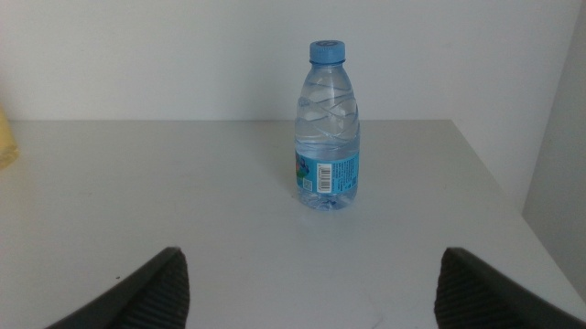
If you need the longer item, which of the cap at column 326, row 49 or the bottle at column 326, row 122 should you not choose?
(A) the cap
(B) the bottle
(A)
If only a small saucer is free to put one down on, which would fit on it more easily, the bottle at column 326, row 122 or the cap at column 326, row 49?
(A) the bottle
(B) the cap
(B)
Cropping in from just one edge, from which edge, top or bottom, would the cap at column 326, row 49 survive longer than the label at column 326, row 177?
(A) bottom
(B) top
(A)
